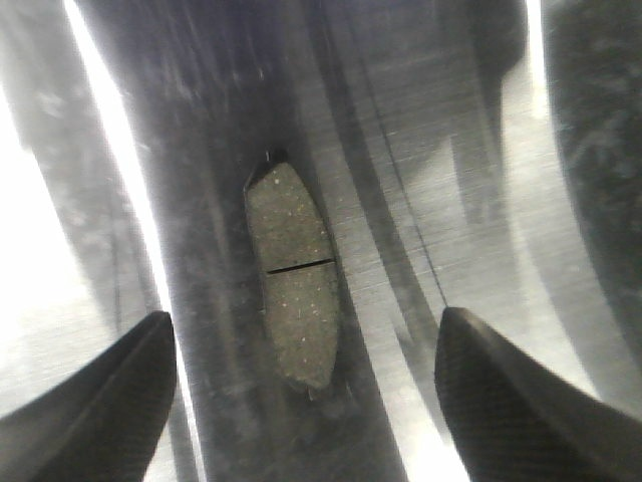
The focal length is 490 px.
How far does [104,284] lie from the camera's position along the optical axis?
0.766ft

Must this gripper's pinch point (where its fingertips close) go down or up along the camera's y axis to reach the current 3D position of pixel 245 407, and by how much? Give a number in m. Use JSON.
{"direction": "down", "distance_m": 0.058}

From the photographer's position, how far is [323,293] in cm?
23.2

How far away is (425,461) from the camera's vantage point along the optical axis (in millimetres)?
241

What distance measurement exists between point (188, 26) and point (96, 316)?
0.146 m

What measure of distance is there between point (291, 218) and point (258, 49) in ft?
0.282

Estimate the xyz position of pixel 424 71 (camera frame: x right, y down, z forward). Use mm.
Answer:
(60, -75, 251)

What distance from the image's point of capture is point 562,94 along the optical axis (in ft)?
0.852

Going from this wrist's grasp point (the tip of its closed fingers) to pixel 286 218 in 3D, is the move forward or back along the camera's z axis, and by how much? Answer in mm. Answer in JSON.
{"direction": "forward", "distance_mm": 114}

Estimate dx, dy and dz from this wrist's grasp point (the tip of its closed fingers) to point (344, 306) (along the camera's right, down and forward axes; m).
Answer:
(0.018, 0.012, 0.120)

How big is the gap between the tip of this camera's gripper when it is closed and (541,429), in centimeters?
5.8

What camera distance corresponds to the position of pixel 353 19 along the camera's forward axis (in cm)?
25.0

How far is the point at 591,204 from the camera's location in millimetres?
257

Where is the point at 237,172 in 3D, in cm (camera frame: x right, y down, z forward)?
(-3.4, -2.3, 24.0)

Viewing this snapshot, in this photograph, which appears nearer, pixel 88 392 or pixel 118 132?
pixel 88 392

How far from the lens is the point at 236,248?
23.7 centimetres

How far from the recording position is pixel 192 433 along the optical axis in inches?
9.17

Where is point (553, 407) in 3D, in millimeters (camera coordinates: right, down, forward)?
(38, 29, 78)

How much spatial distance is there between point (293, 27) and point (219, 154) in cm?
7.4

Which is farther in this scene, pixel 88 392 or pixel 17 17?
pixel 17 17

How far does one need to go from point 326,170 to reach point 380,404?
11.6 centimetres

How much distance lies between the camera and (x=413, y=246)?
24.6 centimetres

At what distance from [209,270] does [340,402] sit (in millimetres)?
89

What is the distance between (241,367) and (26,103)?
160 millimetres
